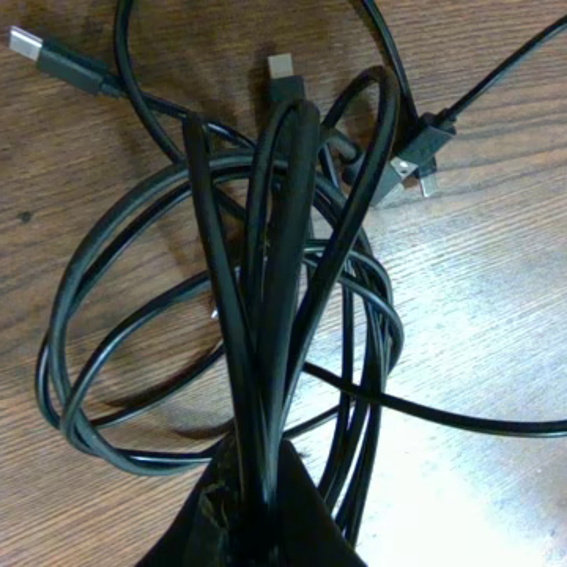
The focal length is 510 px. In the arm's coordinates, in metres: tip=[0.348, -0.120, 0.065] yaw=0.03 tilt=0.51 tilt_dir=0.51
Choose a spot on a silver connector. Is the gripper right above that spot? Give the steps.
Silver connector: pixel (24, 41)
Where the gripper would land: (156, 339)
Error right in the picture ≈ -0.030 m
Error up in the picture ≈ 0.084 m
Picture right, in the arm's axes = (cos(yaw), sin(yaw)) = (cos(0.03), sin(0.03)) = (1.000, 0.030)
Picture up, in the arm's axes = (-sin(yaw), cos(yaw)) = (-0.030, 1.000)
Move = error right × picture right + error up × picture up = -0.030 × (1.000, 0.030) + 0.084 × (-0.030, 1.000) = (-0.033, 0.083) m
Target = tip + move = (0.348, -0.120) + (-0.033, 0.083) = (0.315, -0.037) m
Distance to move = √((-0.033)² + 0.083²) = 0.089 m
Lined up (within 0.02 m)? 0.089 ≥ 0.02, so no
